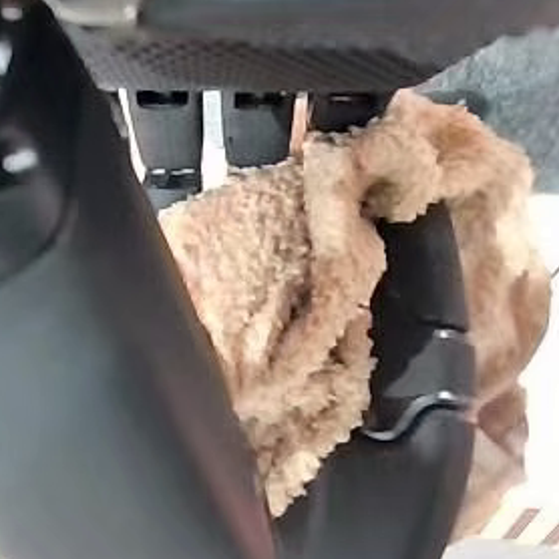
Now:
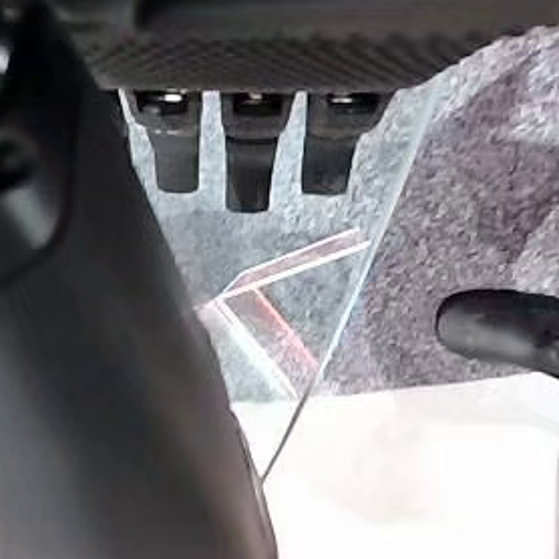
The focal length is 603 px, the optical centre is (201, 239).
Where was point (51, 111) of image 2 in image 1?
on the gripper
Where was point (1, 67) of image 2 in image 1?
on the gripper
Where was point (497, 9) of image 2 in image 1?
on the gripper
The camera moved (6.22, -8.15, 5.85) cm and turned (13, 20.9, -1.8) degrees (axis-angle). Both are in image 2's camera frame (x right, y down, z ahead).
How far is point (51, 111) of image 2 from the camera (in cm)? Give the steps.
Same point in image 1: it moves with the camera, so can't triangulate
Depth by eye ≈ 5.9 cm
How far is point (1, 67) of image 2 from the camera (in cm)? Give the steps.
Same point in image 1: it moves with the camera, so can't triangulate
Depth by eye ≈ 5.6 cm
